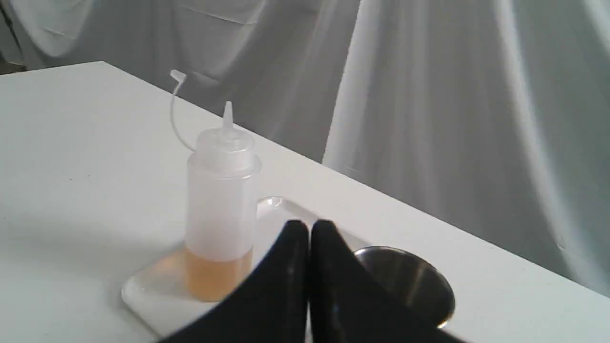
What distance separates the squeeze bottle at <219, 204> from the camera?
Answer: Close to 15.2in.
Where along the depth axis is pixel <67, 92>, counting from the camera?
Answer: 30.8in.
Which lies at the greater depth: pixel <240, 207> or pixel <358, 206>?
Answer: That would be pixel <358, 206>.
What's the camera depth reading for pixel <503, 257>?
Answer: The camera is 23.0in from pixel <503, 257>.
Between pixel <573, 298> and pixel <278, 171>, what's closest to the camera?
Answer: Looks like pixel <573, 298>.
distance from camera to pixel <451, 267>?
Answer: 21.3in or so.
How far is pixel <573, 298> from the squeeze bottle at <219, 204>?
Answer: Approximately 18.0in.
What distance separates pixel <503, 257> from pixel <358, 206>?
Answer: Somewhere around 8.2in.
